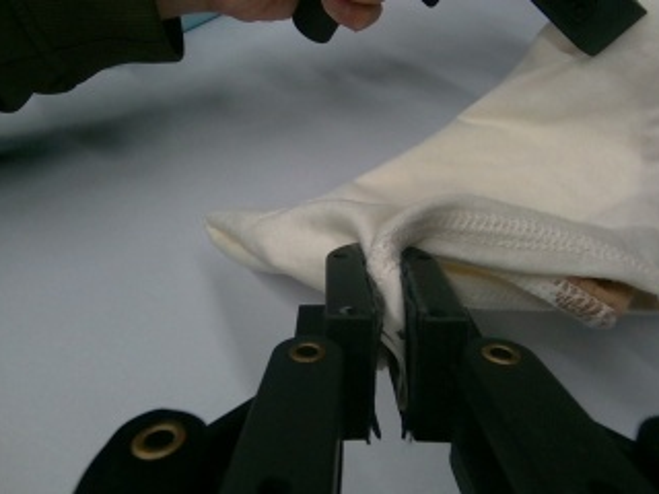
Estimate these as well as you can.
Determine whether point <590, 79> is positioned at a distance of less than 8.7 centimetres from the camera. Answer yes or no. No.
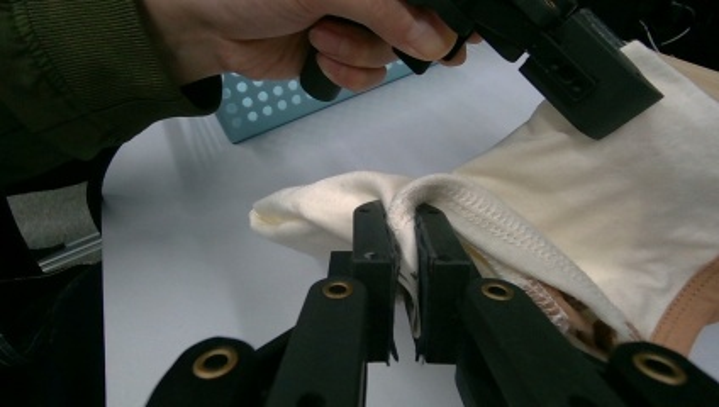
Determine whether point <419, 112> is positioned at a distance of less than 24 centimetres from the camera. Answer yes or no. No.
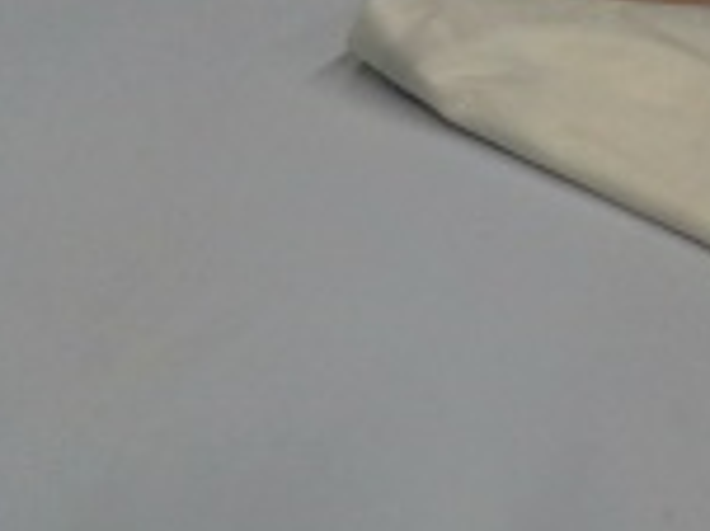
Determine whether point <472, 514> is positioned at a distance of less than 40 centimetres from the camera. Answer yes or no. Yes.
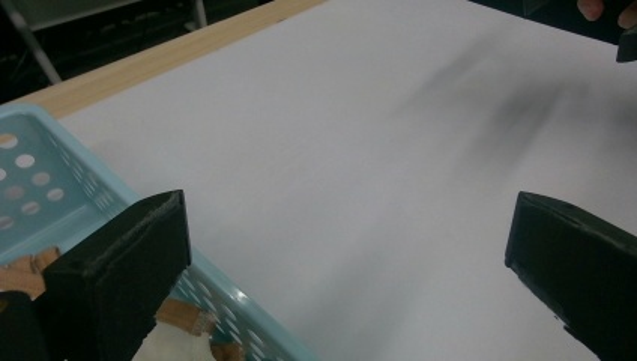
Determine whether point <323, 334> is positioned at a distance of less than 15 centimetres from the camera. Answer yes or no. No.
